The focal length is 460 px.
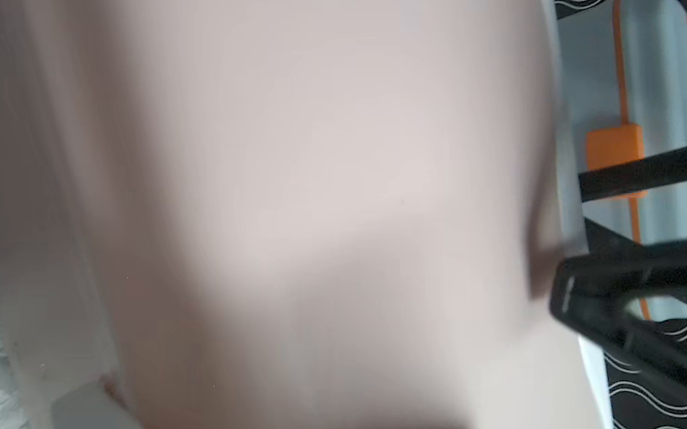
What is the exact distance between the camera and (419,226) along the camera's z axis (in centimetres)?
9.2

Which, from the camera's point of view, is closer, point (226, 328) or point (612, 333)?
point (226, 328)

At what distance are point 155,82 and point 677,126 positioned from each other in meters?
0.367

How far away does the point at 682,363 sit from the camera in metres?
0.135

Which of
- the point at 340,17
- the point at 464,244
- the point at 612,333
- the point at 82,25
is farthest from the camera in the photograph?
the point at 612,333

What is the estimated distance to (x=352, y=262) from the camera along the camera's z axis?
3.10 inches

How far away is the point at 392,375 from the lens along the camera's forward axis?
0.286ft

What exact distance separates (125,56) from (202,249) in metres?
0.026

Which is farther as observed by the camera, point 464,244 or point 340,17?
point 464,244

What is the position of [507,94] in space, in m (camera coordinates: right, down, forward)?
(0.039, -0.027, 0.120)

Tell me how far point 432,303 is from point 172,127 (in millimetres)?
60

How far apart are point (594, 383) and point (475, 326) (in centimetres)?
8.9

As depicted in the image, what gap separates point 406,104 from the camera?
0.090m

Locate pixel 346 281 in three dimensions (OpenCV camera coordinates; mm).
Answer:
(0, 10, 78)

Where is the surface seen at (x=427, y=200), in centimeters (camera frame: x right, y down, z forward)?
(1.6, -0.3, 9.4)

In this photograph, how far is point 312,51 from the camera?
0.242 ft

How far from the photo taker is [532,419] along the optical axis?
0.130m

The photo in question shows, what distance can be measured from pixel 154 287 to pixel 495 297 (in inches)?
3.23

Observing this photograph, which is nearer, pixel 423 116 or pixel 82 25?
pixel 82 25

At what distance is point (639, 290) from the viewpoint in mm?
139

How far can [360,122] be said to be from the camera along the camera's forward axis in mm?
81

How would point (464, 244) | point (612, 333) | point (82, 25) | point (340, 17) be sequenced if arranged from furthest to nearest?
1. point (612, 333)
2. point (464, 244)
3. point (340, 17)
4. point (82, 25)
